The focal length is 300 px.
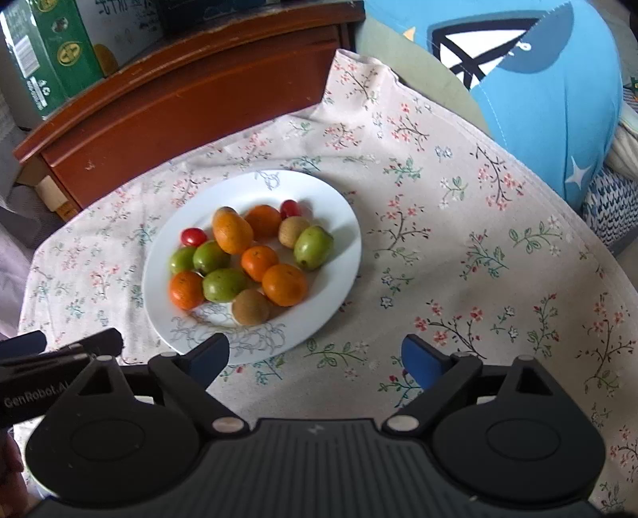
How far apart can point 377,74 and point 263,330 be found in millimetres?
299

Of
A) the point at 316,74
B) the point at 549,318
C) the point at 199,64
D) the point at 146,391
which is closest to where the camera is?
the point at 146,391

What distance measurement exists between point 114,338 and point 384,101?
335mm

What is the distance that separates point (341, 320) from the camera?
0.705ft

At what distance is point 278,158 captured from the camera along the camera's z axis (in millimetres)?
332

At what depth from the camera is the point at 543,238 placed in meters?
0.169

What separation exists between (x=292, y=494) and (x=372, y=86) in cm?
37.0

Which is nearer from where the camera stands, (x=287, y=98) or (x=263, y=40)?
(x=263, y=40)

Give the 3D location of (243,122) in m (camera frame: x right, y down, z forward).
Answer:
(-0.095, -0.194, 0.352)

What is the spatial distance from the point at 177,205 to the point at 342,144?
0.210 metres

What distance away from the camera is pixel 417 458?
45 millimetres

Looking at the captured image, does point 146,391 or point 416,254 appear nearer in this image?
point 146,391

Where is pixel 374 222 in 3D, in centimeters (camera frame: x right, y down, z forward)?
(5.4, -4.1, 26.4)

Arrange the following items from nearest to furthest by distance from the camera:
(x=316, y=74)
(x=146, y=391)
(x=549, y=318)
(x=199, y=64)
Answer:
(x=146, y=391) < (x=549, y=318) < (x=199, y=64) < (x=316, y=74)

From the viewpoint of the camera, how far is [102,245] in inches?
12.16

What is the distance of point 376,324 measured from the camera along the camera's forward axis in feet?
0.694

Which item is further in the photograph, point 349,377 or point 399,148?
point 399,148

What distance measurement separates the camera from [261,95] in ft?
1.083

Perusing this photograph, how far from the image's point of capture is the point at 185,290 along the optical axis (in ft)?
0.718

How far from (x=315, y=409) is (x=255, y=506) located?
160 mm

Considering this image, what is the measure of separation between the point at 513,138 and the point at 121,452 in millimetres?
247

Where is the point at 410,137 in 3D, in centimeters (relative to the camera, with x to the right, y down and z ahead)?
(9.7, -13.3, 27.1)

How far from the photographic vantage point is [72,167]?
28.8cm
